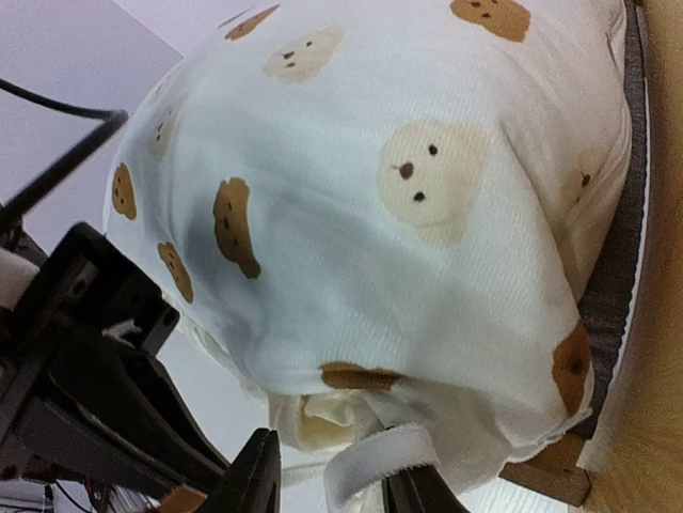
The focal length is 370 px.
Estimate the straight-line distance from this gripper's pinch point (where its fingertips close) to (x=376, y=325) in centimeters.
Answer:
3.7

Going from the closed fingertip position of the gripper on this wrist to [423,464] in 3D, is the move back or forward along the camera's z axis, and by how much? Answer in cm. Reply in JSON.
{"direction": "back", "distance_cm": 2.1}

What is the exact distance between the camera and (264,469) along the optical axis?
77 mm

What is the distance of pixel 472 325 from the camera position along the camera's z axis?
0.315 feet

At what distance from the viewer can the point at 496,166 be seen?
9.7 centimetres

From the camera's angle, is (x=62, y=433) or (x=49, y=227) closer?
(x=62, y=433)

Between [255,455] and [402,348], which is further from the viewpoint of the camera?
[402,348]

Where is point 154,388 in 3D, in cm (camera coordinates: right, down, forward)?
(-7.2, 5.2, 12.8)

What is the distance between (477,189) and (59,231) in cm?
71.7

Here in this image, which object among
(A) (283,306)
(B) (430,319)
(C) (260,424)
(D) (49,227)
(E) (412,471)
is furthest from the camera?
(D) (49,227)

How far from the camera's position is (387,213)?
0.350ft

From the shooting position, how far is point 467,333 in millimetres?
96

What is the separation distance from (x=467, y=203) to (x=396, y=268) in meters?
0.03

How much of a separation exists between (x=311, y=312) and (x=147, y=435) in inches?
2.55

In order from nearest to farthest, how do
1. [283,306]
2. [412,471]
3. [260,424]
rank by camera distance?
1. [412,471]
2. [283,306]
3. [260,424]

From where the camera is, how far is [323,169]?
113mm

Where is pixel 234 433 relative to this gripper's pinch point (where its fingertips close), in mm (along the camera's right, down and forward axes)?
(-100, 125, 239)

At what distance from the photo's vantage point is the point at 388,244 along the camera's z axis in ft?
0.35

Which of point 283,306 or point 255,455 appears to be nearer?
point 255,455

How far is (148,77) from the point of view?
63.6 cm

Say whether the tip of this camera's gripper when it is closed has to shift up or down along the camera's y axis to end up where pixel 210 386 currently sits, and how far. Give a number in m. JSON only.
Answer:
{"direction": "down", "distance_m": 0.092}

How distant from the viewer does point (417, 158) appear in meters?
0.10

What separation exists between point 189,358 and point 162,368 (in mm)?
308

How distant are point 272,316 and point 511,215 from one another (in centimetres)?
8.4

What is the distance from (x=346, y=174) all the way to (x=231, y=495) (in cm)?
9.1

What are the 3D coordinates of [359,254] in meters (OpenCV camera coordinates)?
(0.007, -0.001, 0.108)

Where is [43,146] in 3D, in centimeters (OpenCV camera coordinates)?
(-52.7, -20.0, 50.0)
